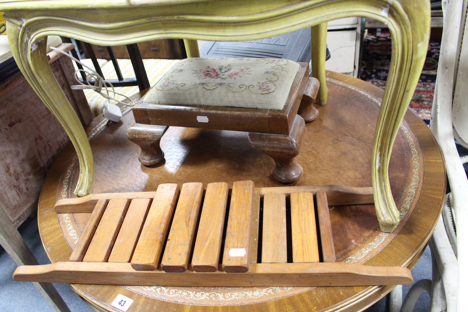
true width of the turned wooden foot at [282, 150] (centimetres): 9.6
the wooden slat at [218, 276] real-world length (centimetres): 65.9
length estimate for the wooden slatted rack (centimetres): 67.8
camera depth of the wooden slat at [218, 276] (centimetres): 76.1
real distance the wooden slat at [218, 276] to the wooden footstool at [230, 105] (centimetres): 33.1
